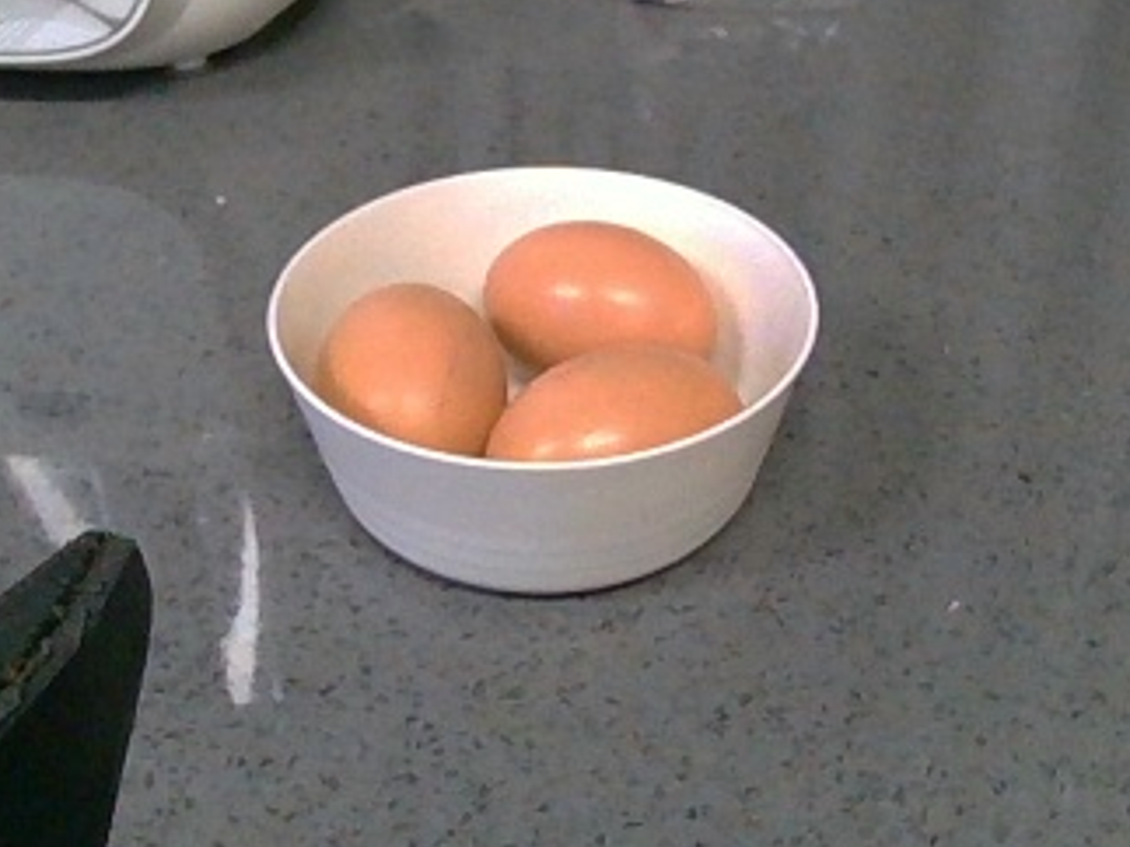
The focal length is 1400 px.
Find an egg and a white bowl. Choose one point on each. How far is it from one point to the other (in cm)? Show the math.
Egg: at (411, 365), depth ≈ 29.2 cm
White bowl: at (596, 523), depth ≈ 26.9 cm
Difference in the image plane ≈ 4.8 cm
Depth difference = 29.2 - 26.9 = 2.3 cm
Distance = √(difference in the image plane² + depth difference²) = √(4.8² + 2.3²) = 5.3 cm
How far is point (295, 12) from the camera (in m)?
0.586
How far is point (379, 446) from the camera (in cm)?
26.3
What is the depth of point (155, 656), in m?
0.277
